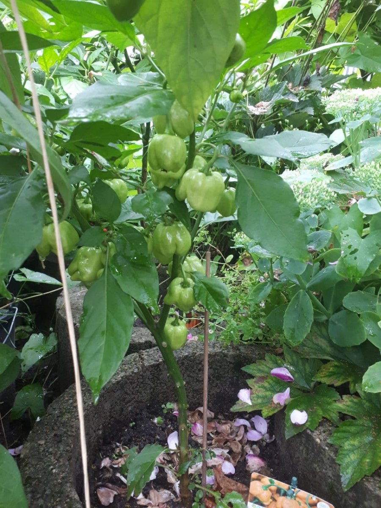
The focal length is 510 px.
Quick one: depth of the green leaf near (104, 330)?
44.7 cm
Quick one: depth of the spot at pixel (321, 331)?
75.7 cm
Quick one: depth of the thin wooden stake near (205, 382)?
63.5 cm
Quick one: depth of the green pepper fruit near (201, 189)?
43.9 cm
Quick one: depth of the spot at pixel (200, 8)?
35.9 cm
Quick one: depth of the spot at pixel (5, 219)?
39.8 cm
